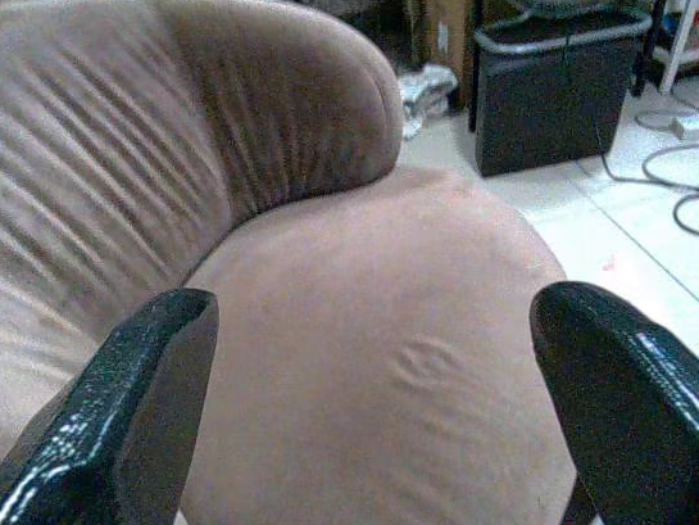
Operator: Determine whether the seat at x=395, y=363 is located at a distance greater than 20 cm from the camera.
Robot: yes
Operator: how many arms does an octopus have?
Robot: eight
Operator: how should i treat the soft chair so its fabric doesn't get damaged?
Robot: press on it gently and avoid dragging anything sharp or rough across the fabric.
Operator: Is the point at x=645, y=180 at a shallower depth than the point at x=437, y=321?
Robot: no
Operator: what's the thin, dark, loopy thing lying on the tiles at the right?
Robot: a cable
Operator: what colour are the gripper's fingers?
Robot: black
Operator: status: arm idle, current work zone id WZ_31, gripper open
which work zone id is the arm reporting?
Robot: WZ_31
